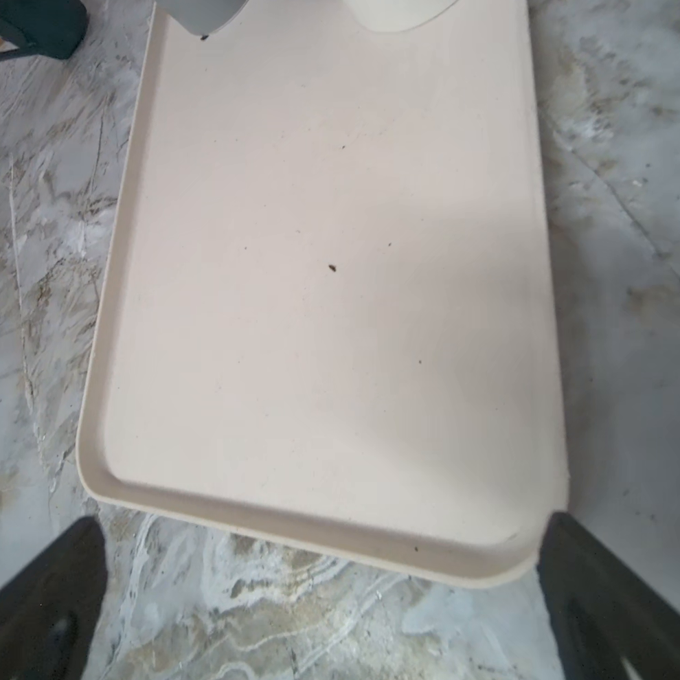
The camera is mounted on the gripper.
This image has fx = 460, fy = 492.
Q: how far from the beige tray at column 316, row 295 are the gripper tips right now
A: 136 mm
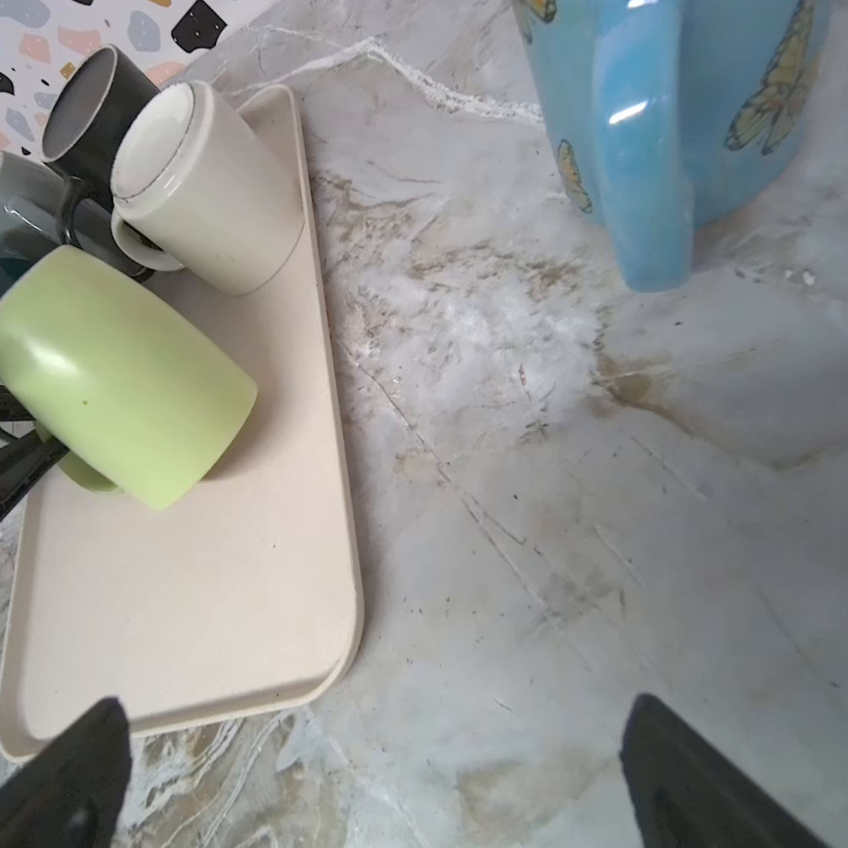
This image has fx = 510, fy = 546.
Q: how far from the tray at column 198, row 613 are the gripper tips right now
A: 201 mm
